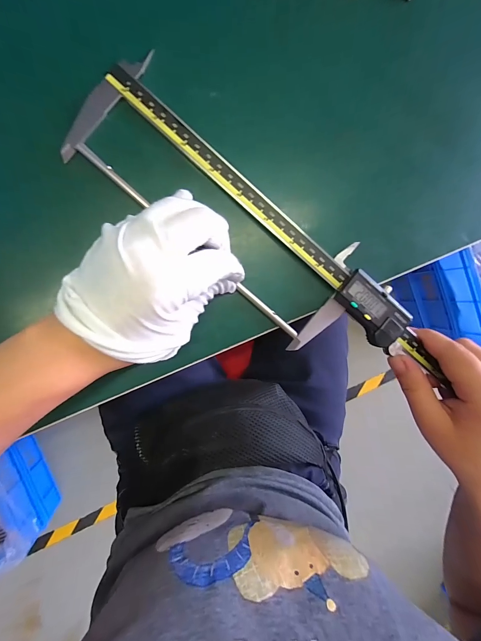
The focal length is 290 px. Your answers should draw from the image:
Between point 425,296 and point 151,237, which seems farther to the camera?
point 425,296

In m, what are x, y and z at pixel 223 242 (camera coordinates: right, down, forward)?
(-0.012, -0.051, 0.193)

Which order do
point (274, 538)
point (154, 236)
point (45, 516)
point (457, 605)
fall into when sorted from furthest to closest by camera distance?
1. point (45, 516)
2. point (457, 605)
3. point (274, 538)
4. point (154, 236)

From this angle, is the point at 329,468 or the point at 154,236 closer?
the point at 154,236

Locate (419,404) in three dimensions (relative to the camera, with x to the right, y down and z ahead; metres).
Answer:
(0.134, 0.063, 0.220)

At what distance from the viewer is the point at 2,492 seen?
2.186ft

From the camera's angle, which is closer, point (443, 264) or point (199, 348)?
point (199, 348)

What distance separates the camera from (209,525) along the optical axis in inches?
8.89

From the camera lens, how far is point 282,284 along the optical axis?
22.8 centimetres

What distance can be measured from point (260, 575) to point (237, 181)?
26.1 centimetres

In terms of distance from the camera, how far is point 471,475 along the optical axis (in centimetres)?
21.4

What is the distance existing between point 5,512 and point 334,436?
2.477 feet

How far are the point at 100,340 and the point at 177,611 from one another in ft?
0.506

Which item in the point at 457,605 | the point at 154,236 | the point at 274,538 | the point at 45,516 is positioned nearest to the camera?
the point at 154,236

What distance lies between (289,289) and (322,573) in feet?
0.635

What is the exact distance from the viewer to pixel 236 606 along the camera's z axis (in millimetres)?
164

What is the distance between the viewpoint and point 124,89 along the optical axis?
198mm

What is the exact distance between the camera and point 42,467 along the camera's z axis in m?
0.857

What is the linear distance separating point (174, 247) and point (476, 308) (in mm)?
849

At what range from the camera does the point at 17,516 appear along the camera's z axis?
26.93 inches

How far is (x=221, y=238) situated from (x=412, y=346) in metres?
0.171

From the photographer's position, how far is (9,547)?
2.143ft

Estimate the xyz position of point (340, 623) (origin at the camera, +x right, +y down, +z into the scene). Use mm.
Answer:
(57, 173, 167)
